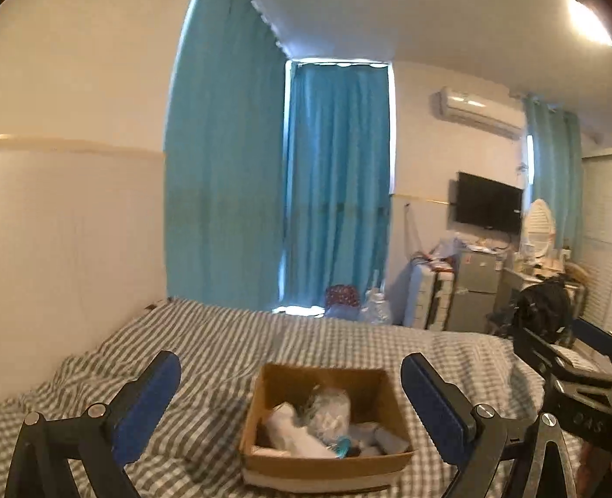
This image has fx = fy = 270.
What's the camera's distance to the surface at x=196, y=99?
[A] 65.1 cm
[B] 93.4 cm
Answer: B
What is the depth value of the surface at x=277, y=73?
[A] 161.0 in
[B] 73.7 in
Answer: B
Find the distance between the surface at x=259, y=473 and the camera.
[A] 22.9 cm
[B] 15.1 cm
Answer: A
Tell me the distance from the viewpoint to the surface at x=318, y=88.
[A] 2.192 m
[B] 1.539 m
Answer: A
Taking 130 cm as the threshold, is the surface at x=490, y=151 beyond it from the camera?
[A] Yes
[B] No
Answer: A
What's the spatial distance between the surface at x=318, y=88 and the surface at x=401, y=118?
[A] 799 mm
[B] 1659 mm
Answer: A
